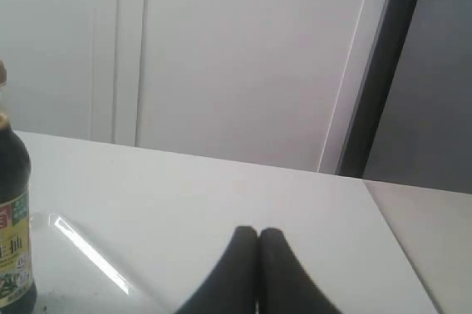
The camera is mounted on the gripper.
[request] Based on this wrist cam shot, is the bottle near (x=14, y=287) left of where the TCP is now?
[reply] Yes
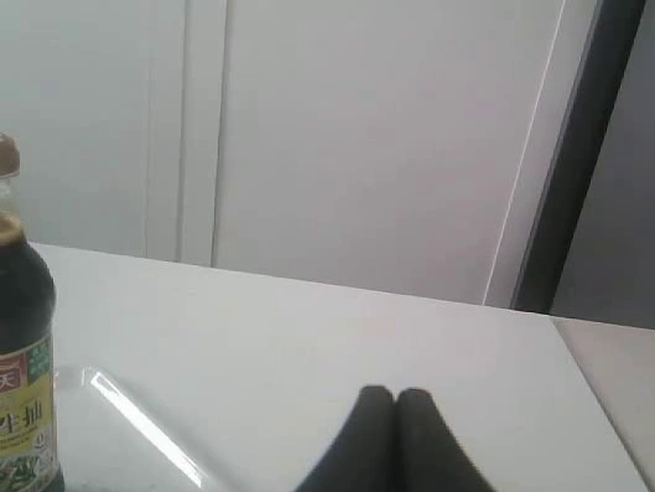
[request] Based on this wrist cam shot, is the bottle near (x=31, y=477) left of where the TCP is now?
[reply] Yes
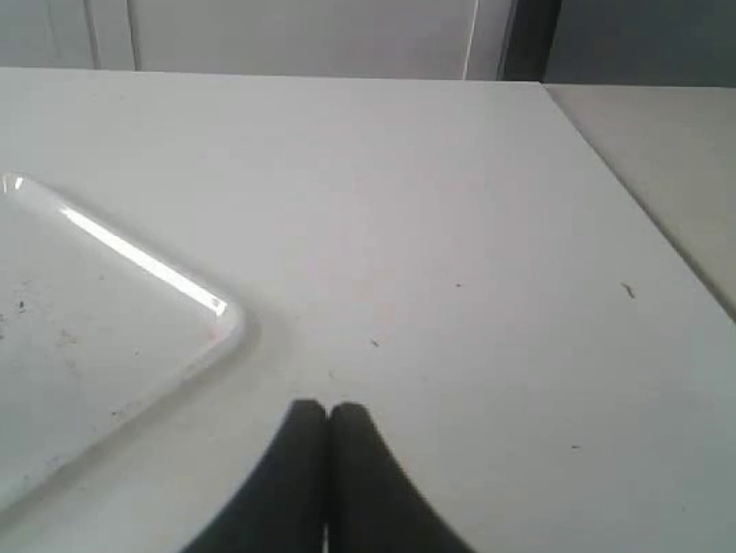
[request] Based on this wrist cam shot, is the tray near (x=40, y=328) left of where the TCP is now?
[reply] Yes
